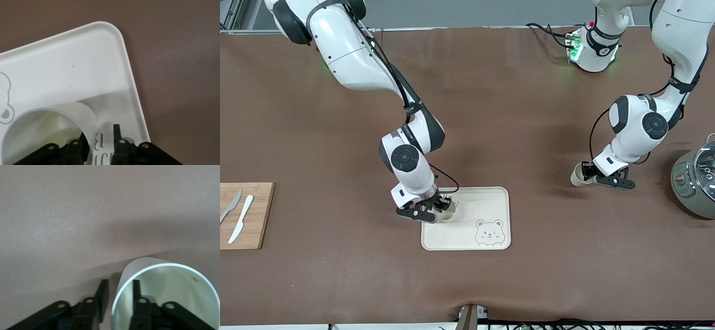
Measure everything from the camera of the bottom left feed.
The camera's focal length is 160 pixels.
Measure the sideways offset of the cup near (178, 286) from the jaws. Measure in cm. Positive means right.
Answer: 6.4
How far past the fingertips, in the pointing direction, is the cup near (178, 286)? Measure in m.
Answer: 0.014
